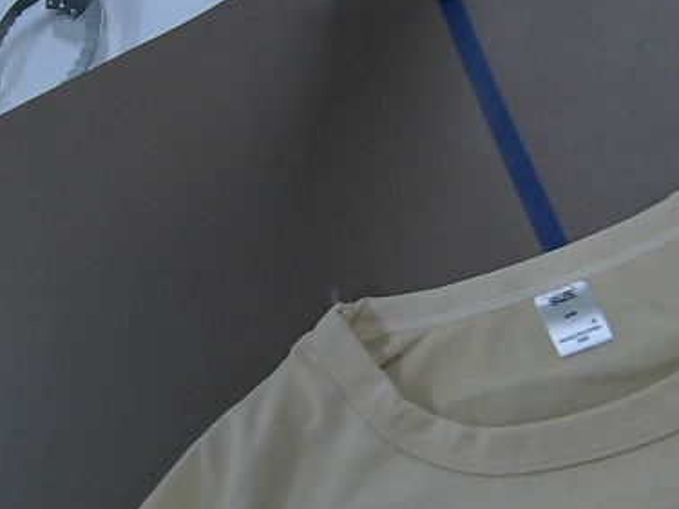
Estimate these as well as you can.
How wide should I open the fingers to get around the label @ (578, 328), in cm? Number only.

2.1

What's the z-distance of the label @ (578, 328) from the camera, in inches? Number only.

12.6

